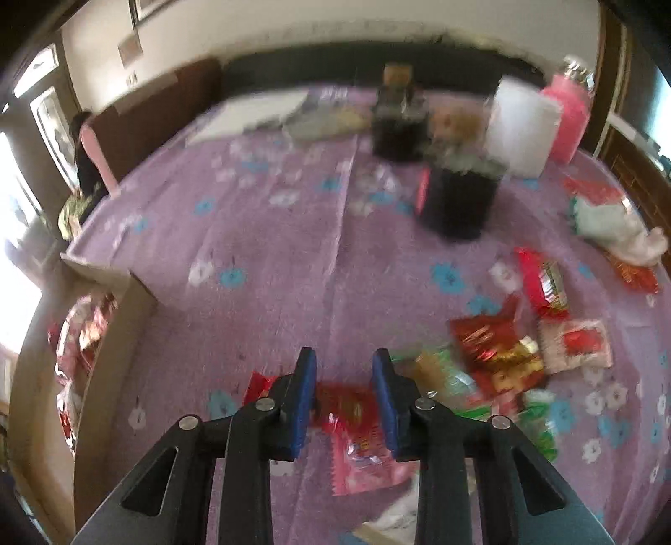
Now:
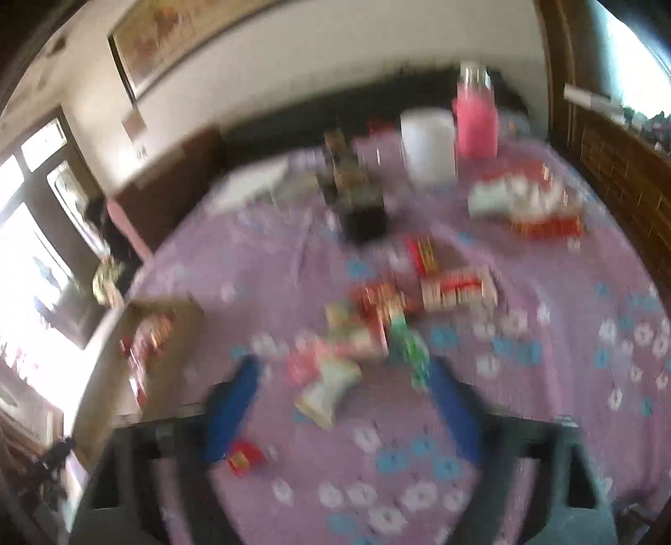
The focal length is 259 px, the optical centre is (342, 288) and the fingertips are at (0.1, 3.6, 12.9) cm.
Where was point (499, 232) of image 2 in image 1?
[603, 267]
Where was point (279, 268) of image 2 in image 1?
[301, 239]
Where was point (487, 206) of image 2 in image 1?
[598, 231]
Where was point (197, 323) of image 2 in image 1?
[146, 325]
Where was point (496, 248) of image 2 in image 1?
[606, 290]
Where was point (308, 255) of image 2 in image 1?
[354, 228]
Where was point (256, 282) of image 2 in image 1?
[256, 260]
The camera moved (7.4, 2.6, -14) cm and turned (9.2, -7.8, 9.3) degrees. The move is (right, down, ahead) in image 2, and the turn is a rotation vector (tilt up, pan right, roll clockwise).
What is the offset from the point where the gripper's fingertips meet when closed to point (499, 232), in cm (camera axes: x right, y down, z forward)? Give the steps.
In image 1: (603, 267)
Lens distortion: too large to triangulate
Depth by eye ~ 25.6 cm
Right of the camera ~ 18.3 cm
Down from the camera ~ -6.6 cm
From the fingertips = (right, down, depth) - fingertips = (18.3, -6.6, 25.6) - (0.1, 3.6, 12.9) = (18.2, -10.2, 12.7) cm
Between the fingers? no
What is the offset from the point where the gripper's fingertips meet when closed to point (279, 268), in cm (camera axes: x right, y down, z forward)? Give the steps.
In image 1: (301, 239)
Lens distortion: small
Without the rotation = (301, 239) rotated by (-9.2, 7.8, -9.3) degrees = (333, 286)
Disparity in x = 333 - 279 = 54 px
Pixels from centre = 333 - 342 = -9 px
Depth = (focal length * move right - pixels from centre * move ahead) / disparity = (259 * 7.4 - (-9) * (-14)) / 54 = (1916.6 - 126) / 54 = 1790.6 / 54 = 33.2 cm
Right of the camera ~ -8.2 cm
Down from the camera ~ -2.7 cm
From the fingertips = (right, down, depth) - fingertips = (-8.2, -2.7, 33.2) - (0.1, 3.6, 12.9) = (-8.3, -6.3, 20.3) cm
Between the fingers? no
